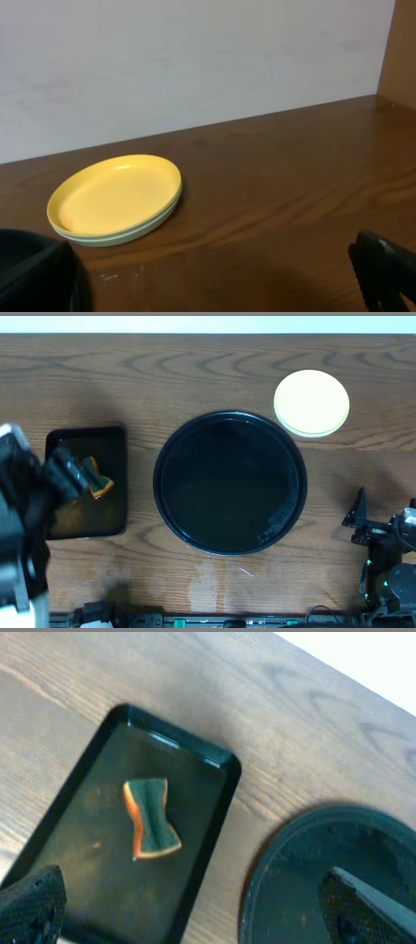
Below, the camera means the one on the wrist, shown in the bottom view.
Prompt: So is the orange-and-green sponge at 150,819 left of the fingers, or right of them?
Response: left

